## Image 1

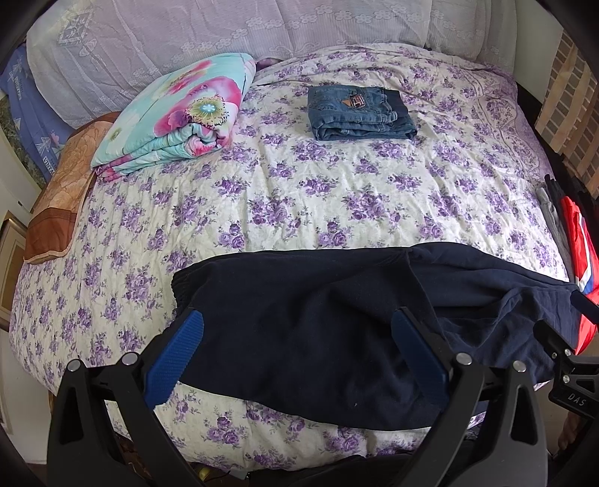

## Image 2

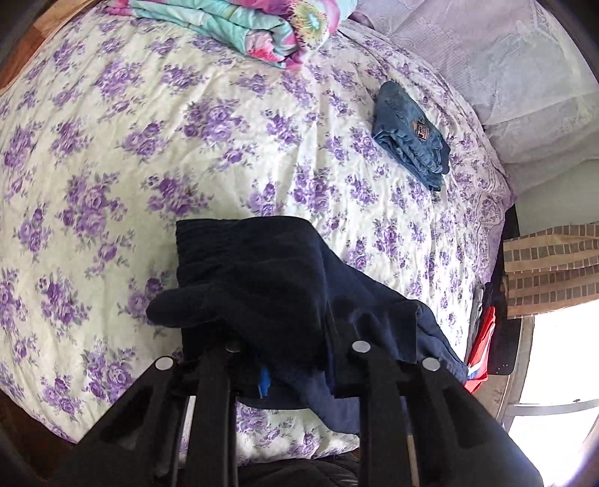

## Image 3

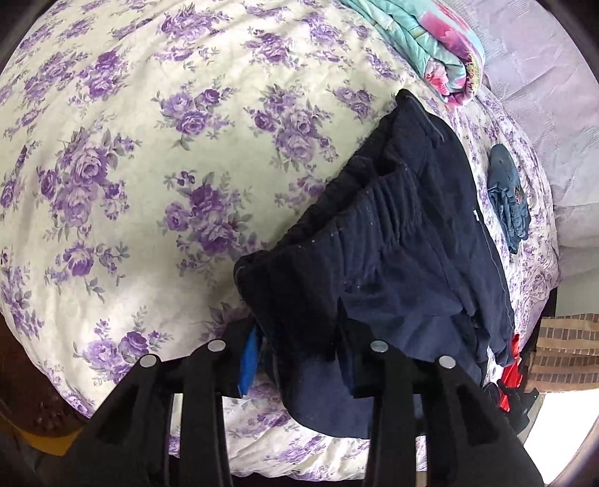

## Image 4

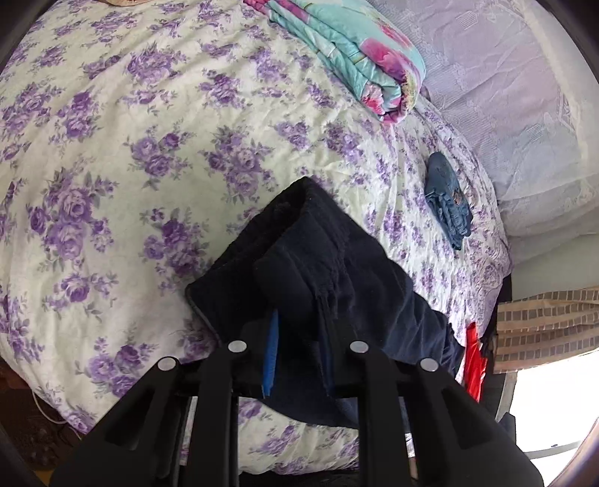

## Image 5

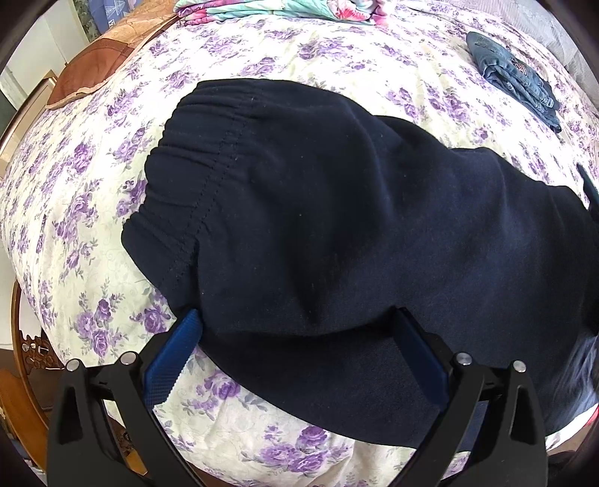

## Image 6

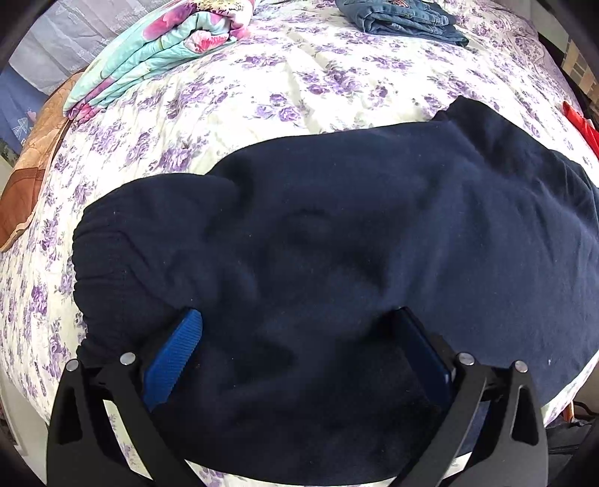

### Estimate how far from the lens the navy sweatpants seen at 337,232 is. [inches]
It's 4.0 in away.

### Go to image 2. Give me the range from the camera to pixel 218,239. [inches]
Estimated at 6.9 in.

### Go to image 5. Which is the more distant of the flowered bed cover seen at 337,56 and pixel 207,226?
The farther one is the flowered bed cover seen at 337,56.

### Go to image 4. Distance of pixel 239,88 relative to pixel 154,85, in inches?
My estimate is 3.7 in.

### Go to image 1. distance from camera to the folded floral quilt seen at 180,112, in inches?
Roughly 14.8 in.

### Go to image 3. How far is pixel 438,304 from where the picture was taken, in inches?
Maybe 6.8 in.

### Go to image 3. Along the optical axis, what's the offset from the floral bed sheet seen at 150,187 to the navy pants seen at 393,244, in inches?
The gap is 2.0 in.

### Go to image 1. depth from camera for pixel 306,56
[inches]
About 21.3 in from the camera.

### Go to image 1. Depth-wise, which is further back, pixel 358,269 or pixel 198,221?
Pixel 198,221 is the more distant one.

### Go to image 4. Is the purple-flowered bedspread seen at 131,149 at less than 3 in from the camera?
no

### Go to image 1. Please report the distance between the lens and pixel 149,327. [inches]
It's roughly 11.0 in from the lens.

